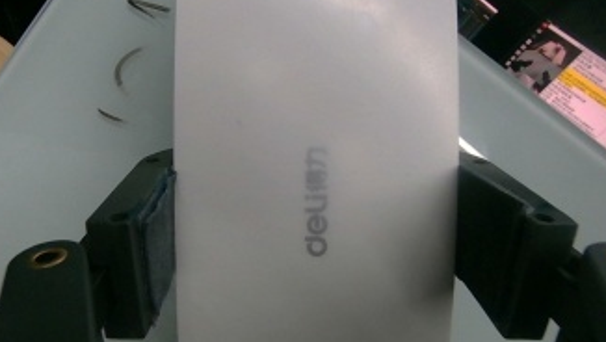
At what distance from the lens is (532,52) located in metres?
1.418

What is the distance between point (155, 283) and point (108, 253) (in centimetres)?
1.1

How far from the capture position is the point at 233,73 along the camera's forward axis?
0.087 metres

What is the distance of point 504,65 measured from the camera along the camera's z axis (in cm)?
145.2

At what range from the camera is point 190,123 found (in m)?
0.086

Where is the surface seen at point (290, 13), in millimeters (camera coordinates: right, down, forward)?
(-3, -34, 88)

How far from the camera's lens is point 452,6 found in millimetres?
91

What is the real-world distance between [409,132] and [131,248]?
61 mm

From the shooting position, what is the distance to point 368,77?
0.089m

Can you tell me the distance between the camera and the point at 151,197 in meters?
0.075

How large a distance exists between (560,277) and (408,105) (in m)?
0.043

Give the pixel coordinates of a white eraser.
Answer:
(313, 166)

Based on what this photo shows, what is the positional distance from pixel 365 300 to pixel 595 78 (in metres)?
1.622

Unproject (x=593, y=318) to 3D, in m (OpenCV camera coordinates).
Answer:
(0.041, 0.021, 0.060)

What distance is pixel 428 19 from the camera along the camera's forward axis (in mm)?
90

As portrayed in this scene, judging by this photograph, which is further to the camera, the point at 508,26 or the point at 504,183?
the point at 508,26

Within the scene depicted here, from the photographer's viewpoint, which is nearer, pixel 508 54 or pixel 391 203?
pixel 391 203

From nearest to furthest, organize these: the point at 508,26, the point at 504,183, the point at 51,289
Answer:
the point at 51,289 → the point at 504,183 → the point at 508,26
